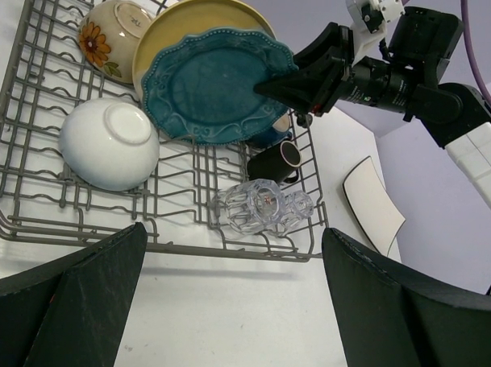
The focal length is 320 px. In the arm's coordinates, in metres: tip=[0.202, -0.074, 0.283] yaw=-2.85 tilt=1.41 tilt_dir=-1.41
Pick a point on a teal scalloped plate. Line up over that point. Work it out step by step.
Teal scalloped plate: at (201, 100)
Going straight down, the gripper lands at: (77, 299)
Offset right in the picture: about 0.071 m
Offset up in the picture: about 0.261 m
Picture right, in the arm's axes = (cos(yaw), sin(yaw)) = (cos(-2.85), sin(-2.85)) = (-0.958, -0.287)
Picture up, in the arm's axes = (-sin(yaw), cos(yaw)) = (0.287, -0.958)
Move = offset right * picture right + offset up * picture up = 0.071 * (-0.958, -0.287) + 0.261 * (0.287, -0.958) = (0.007, -0.270) m
Goal = tip + move = (0.202, -0.074) + (0.007, -0.270) = (0.209, -0.344) m
Length of the move = sqrt(0.007^2 + (-0.270)^2) = 0.270 m
Lined up to begin with (within 0.02 m)? 0.270 >= 0.02, so no
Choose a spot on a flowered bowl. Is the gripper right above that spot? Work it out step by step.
Flowered bowl: at (111, 30)
Going straight down, the gripper lands at: (77, 299)
Offset right in the picture: about -0.057 m, ignoring height (the point only appears right of the landing spot because of the viewpoint)
Offset up in the picture: about 0.323 m
Picture right, in the arm's axes = (cos(yaw), sin(yaw)) = (cos(-2.85), sin(-2.85)) = (-0.958, -0.287)
Picture up, in the arm's axes = (-sin(yaw), cos(yaw)) = (0.287, -0.958)
Move = offset right * picture right + offset up * picture up = -0.057 * (-0.958, -0.287) + 0.323 * (0.287, -0.958) = (0.147, -0.293) m
Goal = tip + move = (0.202, -0.074) + (0.147, -0.293) = (0.349, -0.367) m
Length of the move = sqrt(0.147^2 + (-0.293)^2) = 0.328 m
Lined up (within 0.02 m)? 0.328 >= 0.02, so no
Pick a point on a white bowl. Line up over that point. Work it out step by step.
White bowl: at (107, 141)
Going straight down, the gripper lands at: (77, 299)
Offset right in the picture: about -0.025 m, ignoring height (the point only appears right of the landing spot because of the viewpoint)
Offset up in the picture: about 0.156 m
Picture right, in the arm's axes = (cos(yaw), sin(yaw)) = (cos(-2.85), sin(-2.85)) = (-0.958, -0.287)
Picture up, in the arm's axes = (-sin(yaw), cos(yaw)) = (0.287, -0.958)
Move = offset right * picture right + offset up * picture up = -0.025 * (-0.958, -0.287) + 0.156 * (0.287, -0.958) = (0.069, -0.142) m
Goal = tip + move = (0.202, -0.074) + (0.069, -0.142) = (0.271, -0.216) m
Length of the move = sqrt(0.069^2 + (-0.142)^2) = 0.158 m
Lined up to begin with (within 0.02 m)? 0.158 >= 0.02, so no
